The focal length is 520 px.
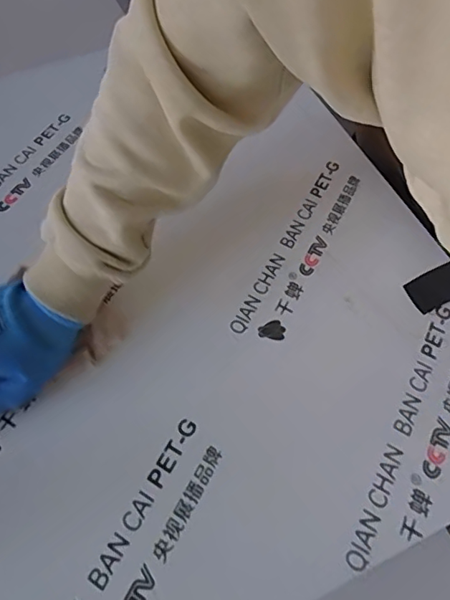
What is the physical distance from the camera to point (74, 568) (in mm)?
392

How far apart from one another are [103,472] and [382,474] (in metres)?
0.215

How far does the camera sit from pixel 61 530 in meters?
0.400

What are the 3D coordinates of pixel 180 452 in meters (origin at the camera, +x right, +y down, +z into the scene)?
(-0.036, 0.117, 0.429)

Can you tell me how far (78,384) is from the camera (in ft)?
1.455

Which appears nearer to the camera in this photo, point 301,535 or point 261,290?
point 301,535

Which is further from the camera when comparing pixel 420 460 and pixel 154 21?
pixel 420 460

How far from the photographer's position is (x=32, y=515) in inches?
15.84

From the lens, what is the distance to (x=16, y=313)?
1.322 feet

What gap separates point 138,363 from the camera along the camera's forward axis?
456 millimetres

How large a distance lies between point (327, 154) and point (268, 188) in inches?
3.09

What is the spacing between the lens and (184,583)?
0.392 meters

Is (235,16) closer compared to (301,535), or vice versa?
(235,16)

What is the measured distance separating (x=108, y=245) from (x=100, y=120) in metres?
0.093

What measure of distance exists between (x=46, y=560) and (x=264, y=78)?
14.91 inches

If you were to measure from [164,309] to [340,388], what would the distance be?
6.63 inches

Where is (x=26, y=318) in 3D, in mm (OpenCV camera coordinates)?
(-155, 13, 404)

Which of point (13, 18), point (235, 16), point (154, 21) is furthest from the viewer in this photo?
point (13, 18)

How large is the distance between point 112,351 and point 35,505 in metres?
0.127

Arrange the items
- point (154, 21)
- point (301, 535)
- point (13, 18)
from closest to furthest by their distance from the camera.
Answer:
point (154, 21)
point (301, 535)
point (13, 18)

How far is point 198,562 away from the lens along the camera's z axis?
39.8cm

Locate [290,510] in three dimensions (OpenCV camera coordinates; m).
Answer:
(0.048, 0.154, 0.416)

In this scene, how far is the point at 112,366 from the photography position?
453 mm
